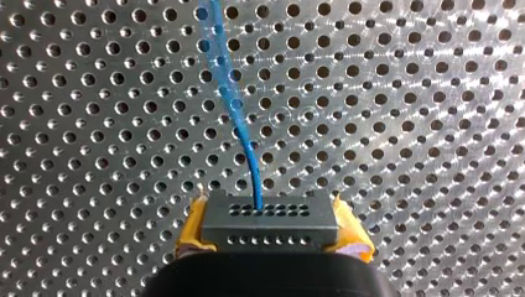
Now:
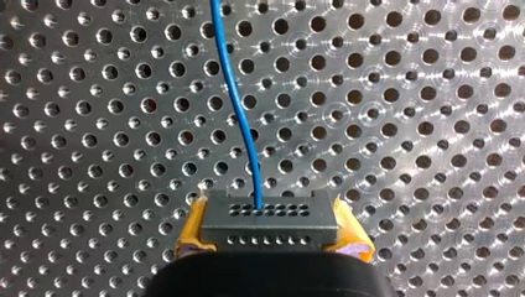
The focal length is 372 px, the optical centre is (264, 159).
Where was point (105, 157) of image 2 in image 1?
[83, 152]
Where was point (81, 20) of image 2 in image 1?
[63, 35]
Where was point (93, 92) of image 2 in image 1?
[73, 96]
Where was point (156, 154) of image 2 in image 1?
[128, 148]
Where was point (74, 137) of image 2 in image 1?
[56, 135]
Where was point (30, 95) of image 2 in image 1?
[16, 98]
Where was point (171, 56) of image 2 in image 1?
[141, 66]
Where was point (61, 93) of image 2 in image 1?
[44, 96]
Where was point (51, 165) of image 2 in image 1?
[34, 158]
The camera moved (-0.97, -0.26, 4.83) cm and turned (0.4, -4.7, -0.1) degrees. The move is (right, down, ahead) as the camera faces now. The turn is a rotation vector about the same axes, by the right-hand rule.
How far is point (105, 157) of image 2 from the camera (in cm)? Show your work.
Same point in image 1: (83, 152)
Lens distortion: small
Without the rotation = (83, 152) rotated by (-0.4, 4.7, 0.1) degrees = (119, 155)
Parallax in x = 119 - 105 = 14 px
Pixels from centre = 119 - 264 = -145 px
Depth = (focal length * move right - pixels from centre * move ahead) / parallax = (372 * (-0.97) - (-145) * 4.83) / 14 = (-360.84 - (-700.35)) / 14 = 339.51 / 14 = 24.3 cm
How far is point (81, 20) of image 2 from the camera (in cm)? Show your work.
Same point in image 1: (63, 35)
Lens distortion: small
Without the rotation = (63, 35) rotated by (-0.4, 4.7, 0.1) degrees = (101, 42)
Parallax in y = 42 - 20 = 22 px
Pixels from centre = 42 - 159 = -117 px
Depth = (focal length * move down - pixels from centre * move ahead) / parallax = (372 * (-0.26) - (-117) * 4.83) / 22 = (-96.72 - (-565.11)) / 22 = 468.39 / 22 = 21.3 cm
